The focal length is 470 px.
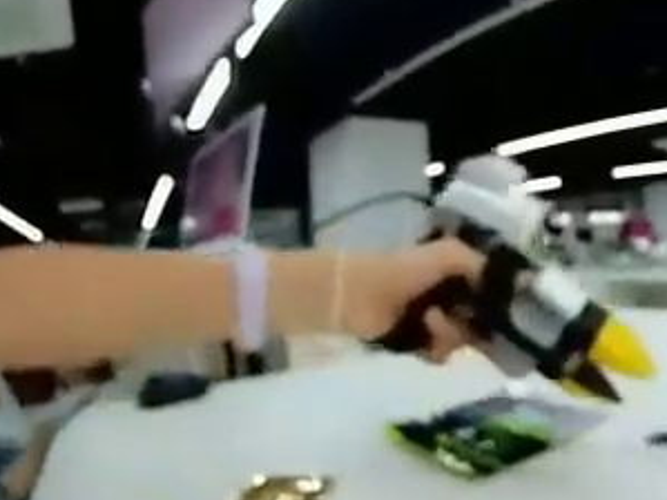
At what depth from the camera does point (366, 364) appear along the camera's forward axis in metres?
0.668

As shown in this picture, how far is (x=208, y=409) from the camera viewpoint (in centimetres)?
50.4

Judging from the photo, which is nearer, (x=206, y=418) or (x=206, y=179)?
(x=206, y=418)

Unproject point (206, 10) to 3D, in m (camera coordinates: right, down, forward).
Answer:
(-0.257, -0.444, 0.782)

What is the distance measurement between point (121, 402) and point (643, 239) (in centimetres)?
507.9

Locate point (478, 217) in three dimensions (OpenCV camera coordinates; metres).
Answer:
(0.109, -0.026, 0.349)

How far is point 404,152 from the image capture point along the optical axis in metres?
4.824

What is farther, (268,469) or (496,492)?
(268,469)

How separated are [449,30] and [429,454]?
3.693m

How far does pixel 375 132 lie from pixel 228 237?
4.216m

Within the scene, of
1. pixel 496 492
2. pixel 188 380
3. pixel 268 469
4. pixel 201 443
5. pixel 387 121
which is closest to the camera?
pixel 496 492

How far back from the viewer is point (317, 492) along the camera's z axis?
0.275 m

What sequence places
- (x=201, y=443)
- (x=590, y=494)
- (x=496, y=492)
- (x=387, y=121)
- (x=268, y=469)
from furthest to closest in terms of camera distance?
(x=387, y=121), (x=201, y=443), (x=268, y=469), (x=496, y=492), (x=590, y=494)

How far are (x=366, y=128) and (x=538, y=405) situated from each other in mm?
4633

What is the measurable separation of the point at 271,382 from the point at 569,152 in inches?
209.31

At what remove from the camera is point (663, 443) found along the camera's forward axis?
0.255m

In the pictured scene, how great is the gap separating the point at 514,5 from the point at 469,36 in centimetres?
50.1

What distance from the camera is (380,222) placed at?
4.607 m

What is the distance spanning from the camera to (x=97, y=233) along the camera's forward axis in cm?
485.4

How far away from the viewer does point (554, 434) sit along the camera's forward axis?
1.027 feet

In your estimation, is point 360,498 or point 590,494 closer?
point 590,494

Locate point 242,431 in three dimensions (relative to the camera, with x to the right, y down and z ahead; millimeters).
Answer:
(-92, 165, 417)

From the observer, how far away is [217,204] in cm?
88.1
